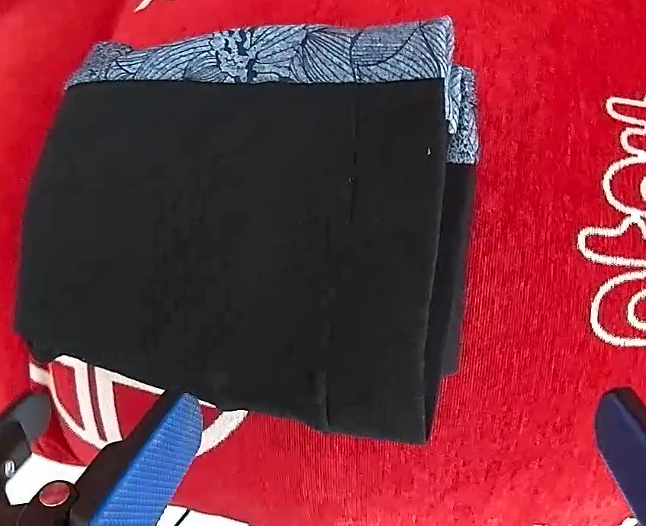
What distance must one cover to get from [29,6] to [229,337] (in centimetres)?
49.6

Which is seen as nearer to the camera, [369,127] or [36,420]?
[36,420]

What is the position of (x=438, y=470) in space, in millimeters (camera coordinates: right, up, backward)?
(63, -120, -247)

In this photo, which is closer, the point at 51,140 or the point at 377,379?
the point at 377,379

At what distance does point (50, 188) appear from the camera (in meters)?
0.244

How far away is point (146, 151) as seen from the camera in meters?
0.231

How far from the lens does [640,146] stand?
0.740ft

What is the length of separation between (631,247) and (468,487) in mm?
168

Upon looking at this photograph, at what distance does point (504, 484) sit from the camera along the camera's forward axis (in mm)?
237

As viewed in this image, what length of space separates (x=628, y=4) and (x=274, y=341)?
1.035 feet

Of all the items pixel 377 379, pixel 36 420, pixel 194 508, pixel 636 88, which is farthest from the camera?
pixel 194 508

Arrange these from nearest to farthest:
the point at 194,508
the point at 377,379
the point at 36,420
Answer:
the point at 36,420 → the point at 377,379 → the point at 194,508

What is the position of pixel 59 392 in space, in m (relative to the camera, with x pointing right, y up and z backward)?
(-0.228, -0.107, -0.345)

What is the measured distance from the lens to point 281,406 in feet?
0.630

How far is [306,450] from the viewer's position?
26.7 cm

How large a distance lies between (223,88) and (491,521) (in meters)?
0.292

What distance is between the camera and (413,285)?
0.602 feet

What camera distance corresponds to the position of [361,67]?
0.197 m

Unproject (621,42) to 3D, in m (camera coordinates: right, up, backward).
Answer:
(0.189, 0.146, -0.237)

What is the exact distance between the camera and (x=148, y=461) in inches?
3.60

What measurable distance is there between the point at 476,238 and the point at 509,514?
0.170 metres

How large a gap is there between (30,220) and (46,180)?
26 millimetres
